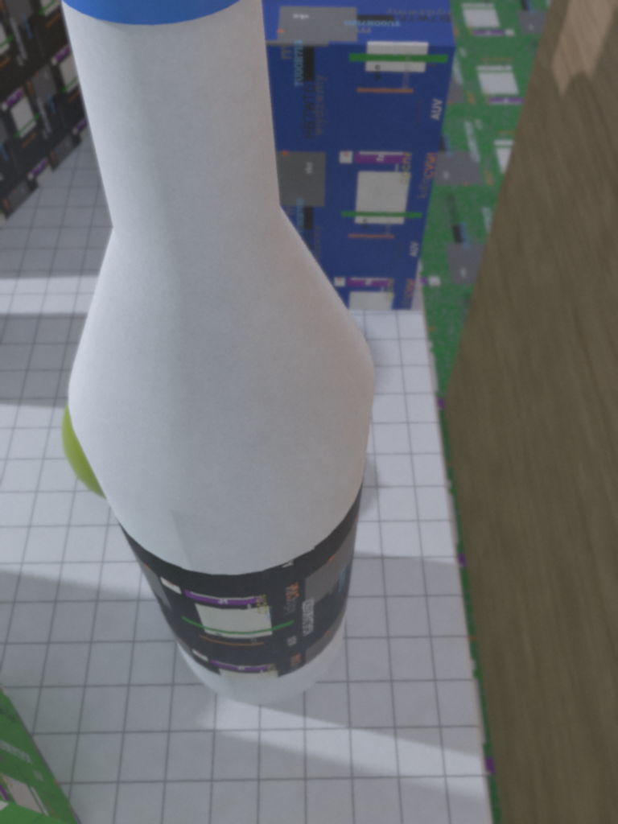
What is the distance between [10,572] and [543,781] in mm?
721

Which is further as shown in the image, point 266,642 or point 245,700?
point 245,700

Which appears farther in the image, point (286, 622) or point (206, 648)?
point (206, 648)

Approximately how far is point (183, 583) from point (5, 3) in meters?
0.37

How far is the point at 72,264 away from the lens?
46.5cm

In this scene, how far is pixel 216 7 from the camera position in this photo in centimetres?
10.0

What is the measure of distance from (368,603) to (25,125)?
14.07 inches

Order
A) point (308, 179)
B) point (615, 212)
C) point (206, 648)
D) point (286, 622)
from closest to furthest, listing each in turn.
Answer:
point (286, 622) → point (206, 648) → point (308, 179) → point (615, 212)

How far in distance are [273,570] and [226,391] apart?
6.8cm

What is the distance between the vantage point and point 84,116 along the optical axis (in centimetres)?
52.2

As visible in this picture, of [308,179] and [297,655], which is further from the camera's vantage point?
[308,179]

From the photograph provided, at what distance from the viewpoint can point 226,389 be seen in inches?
5.93

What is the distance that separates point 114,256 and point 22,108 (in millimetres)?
381

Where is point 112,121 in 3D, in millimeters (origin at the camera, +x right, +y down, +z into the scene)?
(-30, -44, 114)

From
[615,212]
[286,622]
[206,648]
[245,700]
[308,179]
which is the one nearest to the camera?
[286,622]

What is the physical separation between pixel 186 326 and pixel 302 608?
0.12 metres

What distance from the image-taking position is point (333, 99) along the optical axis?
1.082ft

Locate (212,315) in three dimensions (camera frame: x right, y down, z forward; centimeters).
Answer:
(-1.8, -1.8, 14.1)

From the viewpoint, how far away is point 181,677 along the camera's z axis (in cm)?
32.9

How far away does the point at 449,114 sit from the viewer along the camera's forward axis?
1.89m

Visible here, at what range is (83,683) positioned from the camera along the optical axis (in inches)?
12.90

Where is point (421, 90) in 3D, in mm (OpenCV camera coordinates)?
(48, -138, 325)

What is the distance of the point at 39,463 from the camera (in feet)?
1.27
